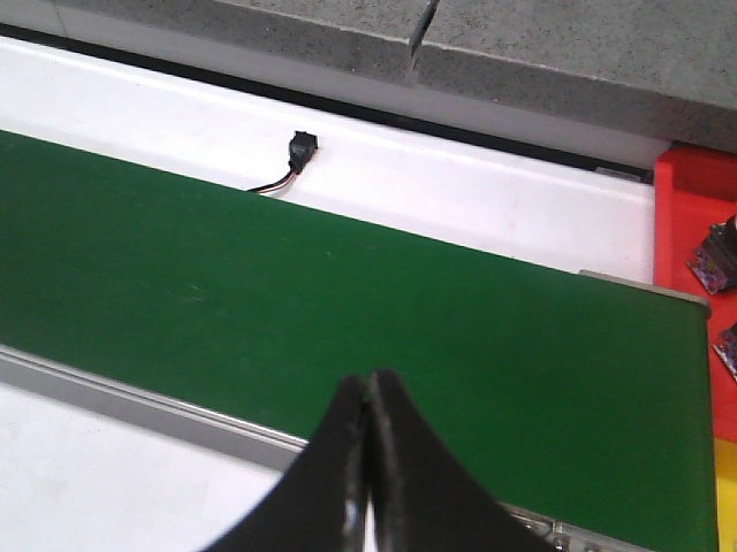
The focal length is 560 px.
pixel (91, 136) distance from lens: 50.9 centimetres.
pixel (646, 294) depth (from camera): 33.7 centimetres.
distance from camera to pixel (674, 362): 31.2 centimetres.
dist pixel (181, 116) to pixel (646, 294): 42.0 centimetres.
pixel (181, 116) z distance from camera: 52.7 centimetres.
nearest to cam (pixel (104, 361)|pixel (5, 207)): Pixel (104, 361).
